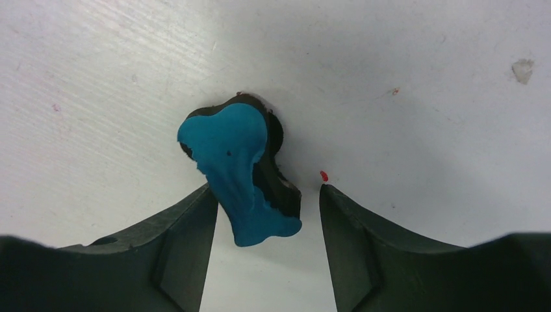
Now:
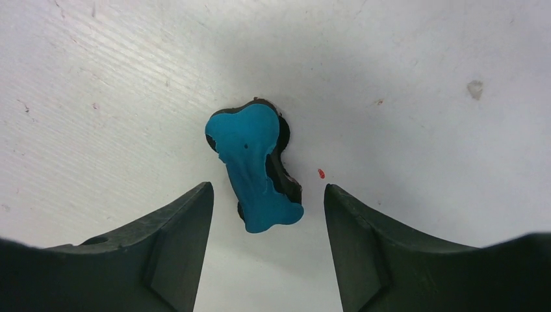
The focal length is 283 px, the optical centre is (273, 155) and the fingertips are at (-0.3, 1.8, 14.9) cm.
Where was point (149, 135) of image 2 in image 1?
[122, 138]
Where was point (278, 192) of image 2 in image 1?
[269, 206]
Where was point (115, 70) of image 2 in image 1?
[71, 64]
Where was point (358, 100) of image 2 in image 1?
[368, 89]
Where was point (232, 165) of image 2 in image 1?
[214, 175]
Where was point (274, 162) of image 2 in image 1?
[264, 170]
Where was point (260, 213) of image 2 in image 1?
[251, 225]
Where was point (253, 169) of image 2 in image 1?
[239, 179]
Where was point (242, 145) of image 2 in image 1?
[224, 153]
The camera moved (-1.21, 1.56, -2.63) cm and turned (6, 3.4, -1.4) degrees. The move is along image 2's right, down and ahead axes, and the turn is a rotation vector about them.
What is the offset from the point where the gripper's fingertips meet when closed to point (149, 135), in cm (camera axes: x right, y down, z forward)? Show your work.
Same point in image 1: (122, 138)
Lens distortion: small
With the camera's turn undone = (122, 138) rotated by (-6, -3.4, 1.4) degrees = (100, 164)
Shift in x = 100 − 149 = -49 px
Pixels from centre = 100 − 273 = -173 px
Depth = (focal length × move right − pixels from centre × move ahead) / shift = (283 × (-1.21) − (-173) × (-2.63)) / (-49) = (-342.43 − 454.99) / (-49) = -797.42 / (-49) = 16.3 cm
Right of the camera = (x − centre x) × depth / focal length = (149 − 273) × 16.3 / 283 = -7.1 cm
Down from the camera = (y − centre y) × depth / focal length = (135 − 155) × 16.3 / 283 = -1.2 cm
Offset = (right, down, depth) − fingertips = (-7.1, -1.2, 16.3) − (-0.3, 1.8, 14.9) = (-6.8, -3.0, 1.4) cm
Between the fingers? no
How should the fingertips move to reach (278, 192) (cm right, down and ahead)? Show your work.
Same point in image 1: (269, 206)
Lens distortion: small
With the camera's turn undone = (269, 206) rotated by (-6, -3.4, 1.4) degrees = (250, 237)
Shift in y = 237 − 192 = 45 px
Pixels from centre = 237 − 155 = 82 px
Depth = (focal length × move down − pixels from centre × move ahead) / shift = (283 × 1.56 − 82 × (-2.63)) / 45 = (441.48 − (-215.66)) / 45 = 657.14 / 45 = 14.6 cm
Right of the camera = (x − centre x) × depth / focal length = (278 − 273) × 14.6 / 283 = 0.3 cm
Down from the camera = (y − centre y) × depth / focal length = (192 − 155) × 14.6 / 283 = 1.9 cm
Offset = (right, down, depth) − fingertips = (0.3, 1.9, 14.6) − (-0.3, 1.8, 14.9) = (0.6, 0.1, -0.3) cm
Between the fingers? yes
